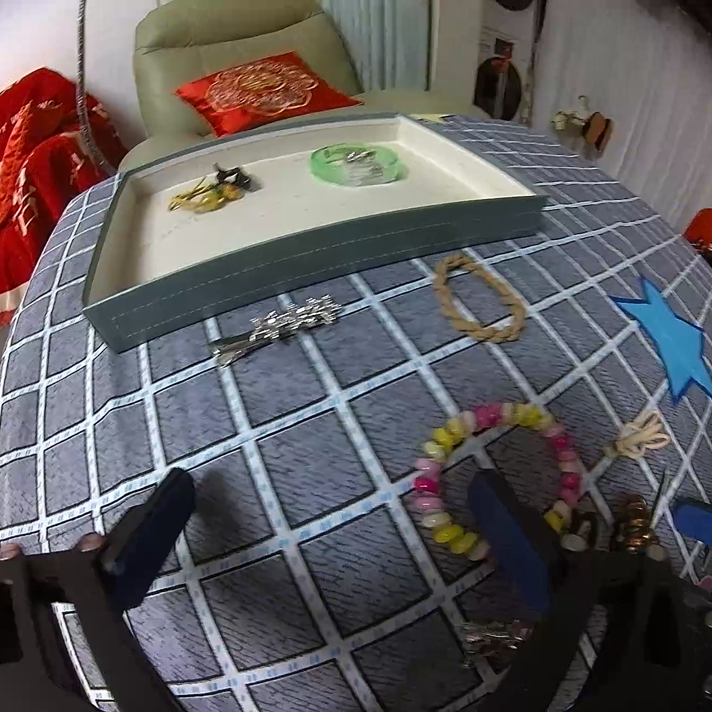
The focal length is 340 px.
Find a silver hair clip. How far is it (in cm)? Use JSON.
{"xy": [271, 327], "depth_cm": 15.1}
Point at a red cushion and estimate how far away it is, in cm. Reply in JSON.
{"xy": [250, 95], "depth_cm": 64.0}
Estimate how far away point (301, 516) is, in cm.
11.1
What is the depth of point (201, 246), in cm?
19.6
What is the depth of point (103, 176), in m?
0.562
